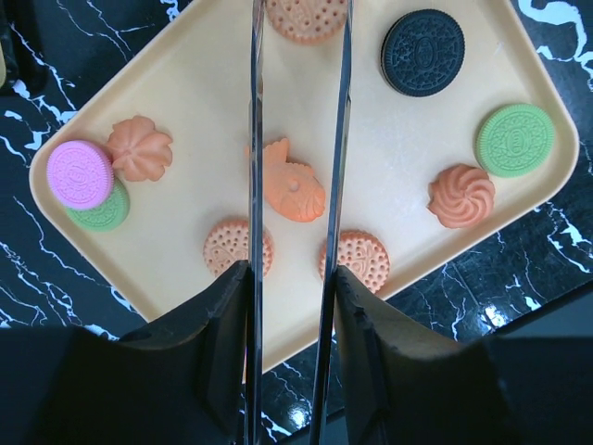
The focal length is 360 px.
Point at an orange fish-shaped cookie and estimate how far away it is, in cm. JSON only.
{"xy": [293, 192], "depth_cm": 22.8}
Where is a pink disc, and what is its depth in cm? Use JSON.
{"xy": [79, 167], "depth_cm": 23.0}
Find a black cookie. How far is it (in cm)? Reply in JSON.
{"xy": [422, 51], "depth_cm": 20.3}
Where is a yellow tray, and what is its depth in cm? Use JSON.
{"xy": [186, 81], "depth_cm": 22.5}
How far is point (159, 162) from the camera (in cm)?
23.6
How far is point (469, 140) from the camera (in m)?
0.228
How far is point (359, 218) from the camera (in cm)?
24.7
